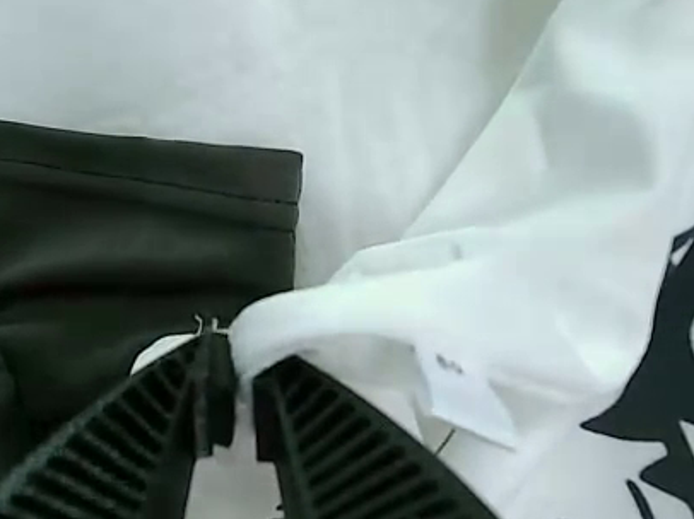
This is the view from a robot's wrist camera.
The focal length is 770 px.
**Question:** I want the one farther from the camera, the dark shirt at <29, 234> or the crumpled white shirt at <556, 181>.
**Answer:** the dark shirt

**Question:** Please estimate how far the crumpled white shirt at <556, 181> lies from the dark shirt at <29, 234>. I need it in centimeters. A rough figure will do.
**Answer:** 14 centimeters

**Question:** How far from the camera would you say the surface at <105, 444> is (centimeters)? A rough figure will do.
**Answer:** 10 centimeters

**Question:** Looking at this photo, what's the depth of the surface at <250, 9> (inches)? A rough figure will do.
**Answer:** 8 inches

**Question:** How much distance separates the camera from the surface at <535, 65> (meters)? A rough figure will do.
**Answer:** 0.16 meters

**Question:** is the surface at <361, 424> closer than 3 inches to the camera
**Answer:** no

